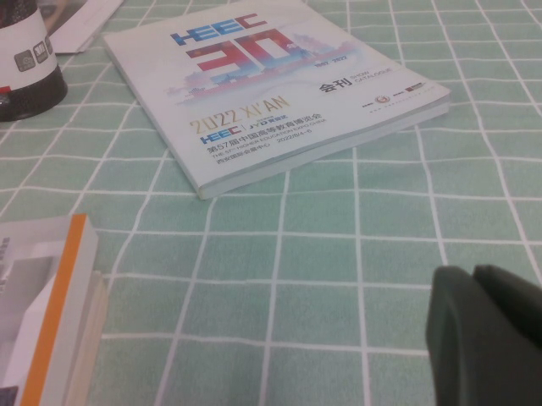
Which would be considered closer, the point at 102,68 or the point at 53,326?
the point at 53,326

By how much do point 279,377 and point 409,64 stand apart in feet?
1.160

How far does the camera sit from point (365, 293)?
285 millimetres

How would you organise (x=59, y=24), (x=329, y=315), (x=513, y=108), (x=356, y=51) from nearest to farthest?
(x=329, y=315) < (x=513, y=108) < (x=356, y=51) < (x=59, y=24)

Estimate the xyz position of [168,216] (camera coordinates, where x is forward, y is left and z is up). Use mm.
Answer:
(346, 64, -6)

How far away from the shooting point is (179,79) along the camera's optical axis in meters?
0.477

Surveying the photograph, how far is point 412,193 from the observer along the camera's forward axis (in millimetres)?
347

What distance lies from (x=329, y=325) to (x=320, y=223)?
0.258 feet

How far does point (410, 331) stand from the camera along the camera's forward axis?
265 mm

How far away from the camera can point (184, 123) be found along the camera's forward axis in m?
0.416

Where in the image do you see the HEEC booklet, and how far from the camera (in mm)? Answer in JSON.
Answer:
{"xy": [271, 94], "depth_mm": 443}

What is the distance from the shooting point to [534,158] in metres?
0.368

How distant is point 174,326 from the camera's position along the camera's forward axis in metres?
0.277

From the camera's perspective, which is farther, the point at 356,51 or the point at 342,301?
the point at 356,51

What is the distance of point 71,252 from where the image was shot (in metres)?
0.263

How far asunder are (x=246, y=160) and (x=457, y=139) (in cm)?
16.3

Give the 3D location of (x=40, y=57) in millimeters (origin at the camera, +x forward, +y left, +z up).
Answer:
(449, 195, 132)

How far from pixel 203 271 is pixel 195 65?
0.852 ft
